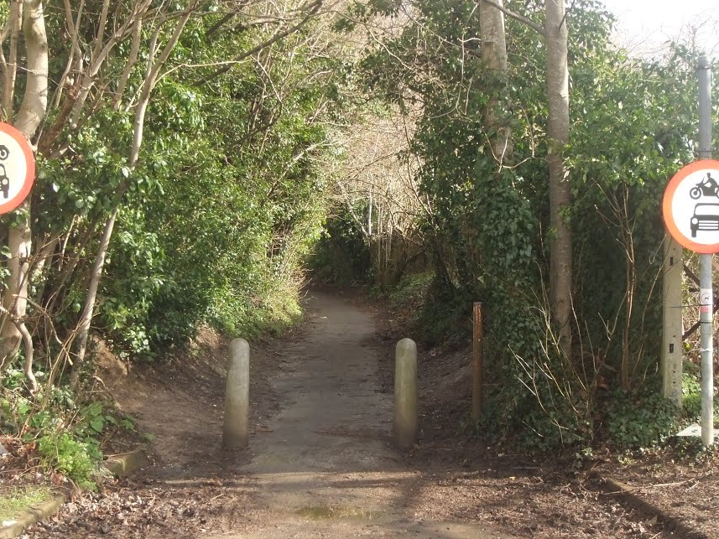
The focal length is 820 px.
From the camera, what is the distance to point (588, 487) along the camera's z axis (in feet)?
24.3

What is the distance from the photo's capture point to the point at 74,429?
7.94 metres

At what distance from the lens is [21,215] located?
26.8ft

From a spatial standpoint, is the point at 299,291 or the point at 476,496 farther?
the point at 299,291

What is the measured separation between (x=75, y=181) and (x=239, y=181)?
761 centimetres

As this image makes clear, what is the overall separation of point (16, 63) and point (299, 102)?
28.5 ft

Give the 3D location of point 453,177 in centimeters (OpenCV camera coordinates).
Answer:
(125, -123, 1098)

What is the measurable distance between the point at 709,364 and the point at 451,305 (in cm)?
1046

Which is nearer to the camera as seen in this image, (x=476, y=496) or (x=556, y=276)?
(x=476, y=496)

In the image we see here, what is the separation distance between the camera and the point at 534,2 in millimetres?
11676

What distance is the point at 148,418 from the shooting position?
10.4 metres

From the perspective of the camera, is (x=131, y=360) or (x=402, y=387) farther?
(x=131, y=360)

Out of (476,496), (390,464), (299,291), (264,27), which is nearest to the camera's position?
(476,496)

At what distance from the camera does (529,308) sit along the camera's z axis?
8872 mm

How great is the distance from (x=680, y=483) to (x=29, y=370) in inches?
244

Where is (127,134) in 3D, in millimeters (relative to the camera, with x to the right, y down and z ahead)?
(-2557, -1490, 9066)

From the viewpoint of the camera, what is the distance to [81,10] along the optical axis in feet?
28.4

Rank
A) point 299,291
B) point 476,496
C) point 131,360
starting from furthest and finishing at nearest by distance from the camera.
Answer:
1. point 299,291
2. point 131,360
3. point 476,496

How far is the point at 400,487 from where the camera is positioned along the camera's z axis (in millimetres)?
7898

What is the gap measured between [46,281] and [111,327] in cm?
124

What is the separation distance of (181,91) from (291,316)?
48.1 ft

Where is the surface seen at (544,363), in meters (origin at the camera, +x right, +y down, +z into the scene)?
(1.93, 0.98, 8.53)

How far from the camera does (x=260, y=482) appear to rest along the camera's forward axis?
26.6ft
